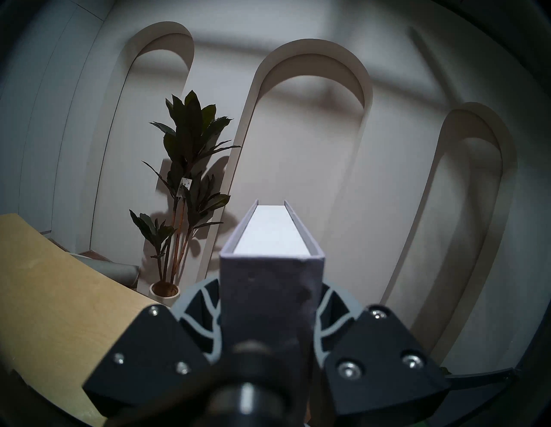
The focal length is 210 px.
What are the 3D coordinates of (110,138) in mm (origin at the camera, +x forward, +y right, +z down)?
(1730, -1498, -683)

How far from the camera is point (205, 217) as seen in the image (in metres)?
1.462

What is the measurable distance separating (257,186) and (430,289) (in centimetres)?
159.2

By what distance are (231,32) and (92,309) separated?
1777 mm

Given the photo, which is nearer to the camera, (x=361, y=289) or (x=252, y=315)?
(x=252, y=315)

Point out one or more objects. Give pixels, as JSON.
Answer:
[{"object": "table", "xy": [60, 297]}]

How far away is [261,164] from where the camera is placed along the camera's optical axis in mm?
1576

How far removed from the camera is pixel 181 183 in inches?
50.04

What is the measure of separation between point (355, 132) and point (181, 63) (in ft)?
5.006

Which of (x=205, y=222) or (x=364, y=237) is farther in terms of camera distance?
(x=205, y=222)

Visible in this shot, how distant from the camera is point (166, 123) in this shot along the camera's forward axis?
163.6 cm

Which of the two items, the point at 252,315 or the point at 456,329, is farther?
the point at 456,329

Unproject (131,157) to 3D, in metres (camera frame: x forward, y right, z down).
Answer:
(1.708, -1.234, -0.486)

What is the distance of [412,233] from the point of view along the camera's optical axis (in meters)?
1.474

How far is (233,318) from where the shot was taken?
72 mm

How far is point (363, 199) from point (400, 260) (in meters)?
0.615

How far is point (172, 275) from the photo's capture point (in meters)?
1.460

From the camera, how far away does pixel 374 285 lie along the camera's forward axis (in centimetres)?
135.8
